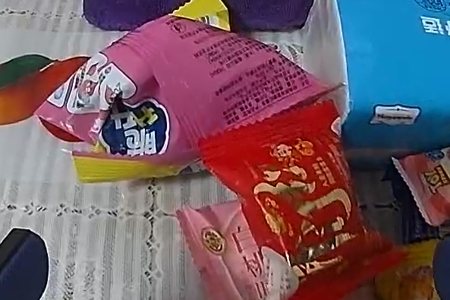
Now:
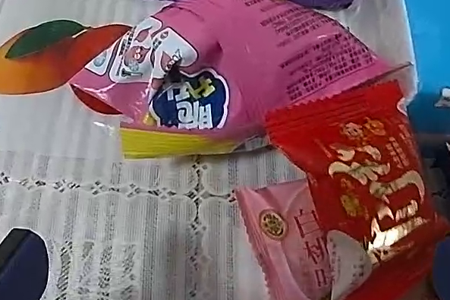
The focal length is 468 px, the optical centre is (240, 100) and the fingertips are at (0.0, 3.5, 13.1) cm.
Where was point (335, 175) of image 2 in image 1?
[260, 195]
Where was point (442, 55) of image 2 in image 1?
[376, 74]
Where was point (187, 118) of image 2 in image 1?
[135, 144]
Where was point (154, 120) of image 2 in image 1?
[104, 148]
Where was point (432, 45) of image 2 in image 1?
[366, 64]
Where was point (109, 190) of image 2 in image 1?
[72, 211]
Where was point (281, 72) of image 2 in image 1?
[217, 99]
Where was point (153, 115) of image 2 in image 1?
[103, 144]
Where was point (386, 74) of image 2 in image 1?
[319, 95]
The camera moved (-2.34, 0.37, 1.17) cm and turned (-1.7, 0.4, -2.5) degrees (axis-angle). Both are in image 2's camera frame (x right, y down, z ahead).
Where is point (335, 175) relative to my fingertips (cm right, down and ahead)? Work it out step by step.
Match in image 1: (260, 195)
Lens distortion: small
With the camera's turn undone = (260, 195) rotated by (1.7, -0.4, 2.5) degrees = (253, 181)
Shift in x = 253 - 335 = -82 px
Pixels from centre = 253 - 240 = 13 px
Depth = (focal length * move right - pixels from centre * move ahead) / shift = (468 * (-2.34) - 13 * 1.17) / (-82) = (-1095.12 - 15.21) / (-82) = -1110.33 / (-82) = 13.5 cm
Right of the camera = (x - centre x) * depth / focal length = (335 - 240) * 13.5 / 468 = 2.7 cm
Down from the camera = (y - centre y) * depth / focal length = (175 - 100) * 13.5 / 468 = 2.2 cm
From the fingertips = (right, down, depth) - fingertips = (2.7, 2.2, 13.5) - (0.0, 3.5, 13.1) = (2.7, -1.3, 0.4) cm
Between the fingers? maybe
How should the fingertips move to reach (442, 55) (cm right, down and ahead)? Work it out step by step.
Match in image 1: (376, 74)
Lens distortion: too large to triangulate
Depth by eye ~ 16.1 cm
Right of the camera ~ 7.5 cm
Down from the camera ~ -1.6 cm
From the fingertips = (right, down, depth) - fingertips = (7.5, -1.6, 16.1) - (0.0, 3.5, 13.1) = (7.5, -5.1, 3.0) cm
Between the fingers? no
